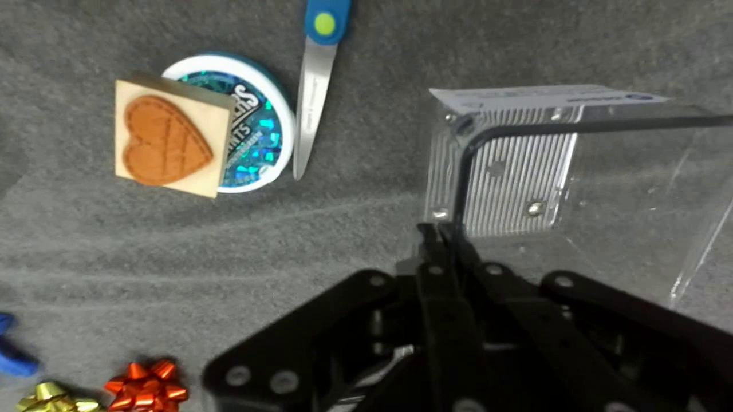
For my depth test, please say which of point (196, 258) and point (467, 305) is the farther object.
point (196, 258)
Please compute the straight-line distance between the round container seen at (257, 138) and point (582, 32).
18.4 centimetres
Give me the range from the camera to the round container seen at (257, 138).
23.7 centimetres
